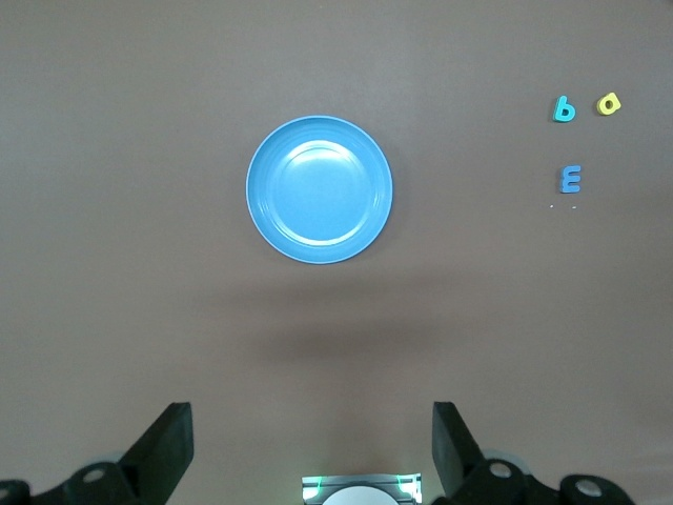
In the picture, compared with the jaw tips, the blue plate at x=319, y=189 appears higher.
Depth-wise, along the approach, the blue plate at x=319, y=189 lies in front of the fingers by 0.41 m.
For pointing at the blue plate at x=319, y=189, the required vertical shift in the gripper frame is up.
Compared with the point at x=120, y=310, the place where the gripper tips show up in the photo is lower.
